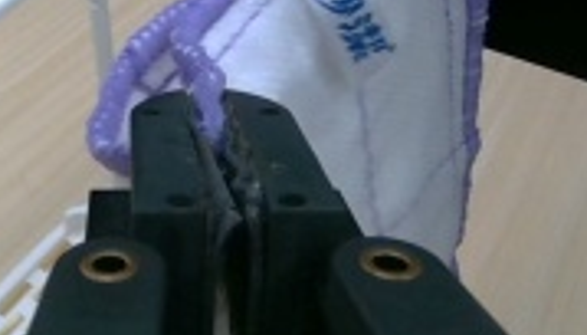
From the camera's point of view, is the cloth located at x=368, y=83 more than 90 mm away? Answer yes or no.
Yes.
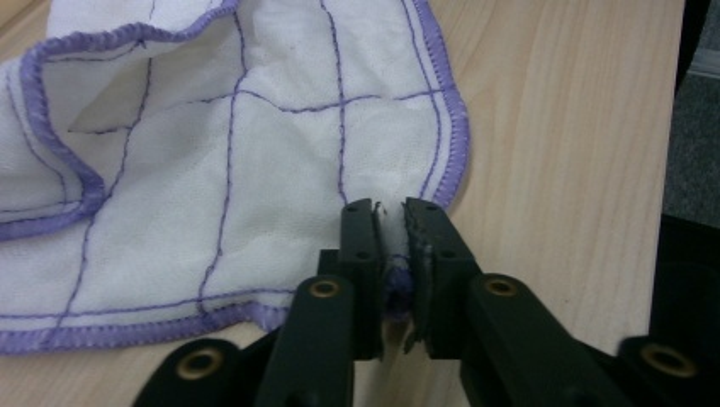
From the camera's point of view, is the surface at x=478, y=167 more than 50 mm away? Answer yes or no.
Yes.
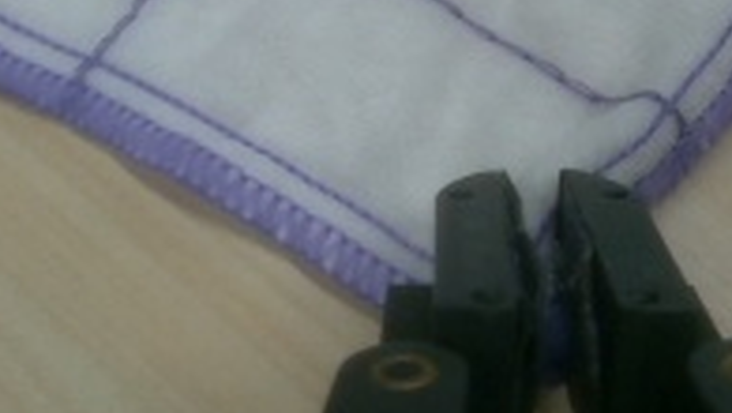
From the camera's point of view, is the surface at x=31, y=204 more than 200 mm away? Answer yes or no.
No.
